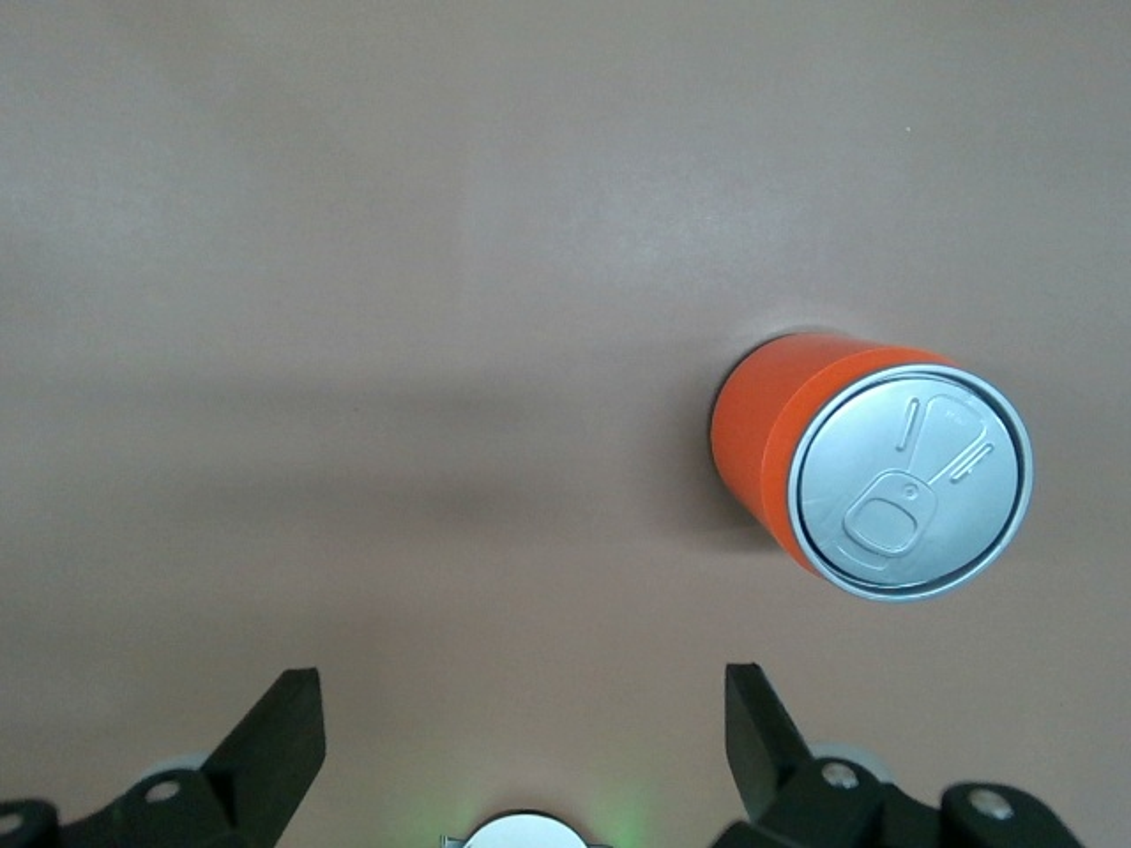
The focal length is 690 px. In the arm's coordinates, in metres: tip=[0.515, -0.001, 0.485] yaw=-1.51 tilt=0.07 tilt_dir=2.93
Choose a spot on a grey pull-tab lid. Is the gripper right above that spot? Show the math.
Grey pull-tab lid: at (912, 463)
Spot straight below the gripper: (562, 398)
Offset right in the image ~ 0.233 m
Offset up in the image ~ -0.016 m
Image right, in the arm's axes = (cos(yaw), sin(yaw)) = (cos(-1.51), sin(-1.51)) = (0.061, -0.998)
Image up, in the arm's axes = (-sin(yaw), cos(yaw)) = (0.998, 0.061)
Move = offset right * image right + offset up * image up = 0.233 * (0.061, -0.998) + (-0.016) * (0.998, 0.061) = (-0.002, -0.234) m
Target = tip + move = (0.515, -0.001) + (-0.002, -0.234) = (0.513, -0.235) m
Length of the move = sqrt((-0.002)**2 + (-0.234)**2) = 0.234 m
Lined up (within 0.02 m)? 0.234 >= 0.02, so no
